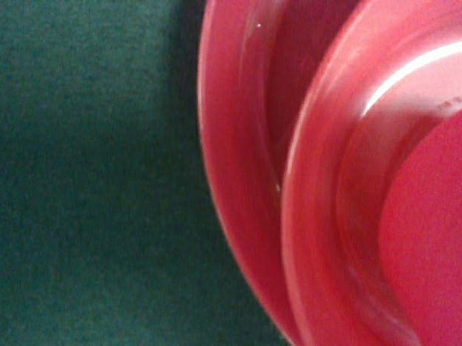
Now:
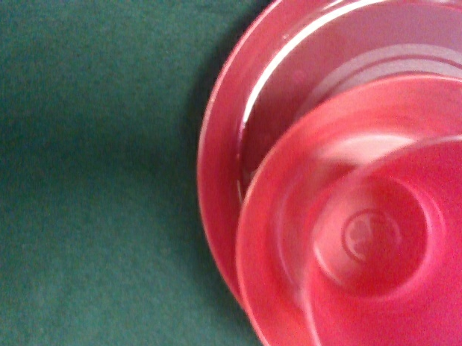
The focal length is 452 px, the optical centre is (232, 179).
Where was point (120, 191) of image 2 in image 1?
[77, 159]
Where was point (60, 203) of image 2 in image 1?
out of view
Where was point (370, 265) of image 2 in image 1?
out of view
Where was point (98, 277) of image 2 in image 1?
[51, 296]
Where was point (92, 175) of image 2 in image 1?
[32, 137]
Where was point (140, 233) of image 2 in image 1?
[113, 224]
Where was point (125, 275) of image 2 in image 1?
[92, 292]
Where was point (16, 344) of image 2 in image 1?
out of view
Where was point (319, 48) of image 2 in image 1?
out of view
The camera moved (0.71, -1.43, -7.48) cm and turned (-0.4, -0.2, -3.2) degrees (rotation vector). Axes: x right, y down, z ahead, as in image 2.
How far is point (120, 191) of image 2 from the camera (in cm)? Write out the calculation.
Match in image 1: (77, 159)
Lens distortion: small
With the camera's turn undone = (77, 159) rotated by (0.4, 0.2, 3.2) degrees = (80, 147)
Shift in y = 147 - 191 = -44 px
Pixels from centre = 147 - 179 = -32 px
Depth = (focal length × move down - pixels from centre × move ahead) / shift = (452 × (-1.43) - (-32) × (-7.48)) / (-44) = (-646.36 - 239.36) / (-44) = -885.72 / (-44) = 20.1 cm
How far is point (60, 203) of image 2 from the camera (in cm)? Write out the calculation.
Match in image 1: out of view, so can't triangulate
Depth ≈ 20.6 cm
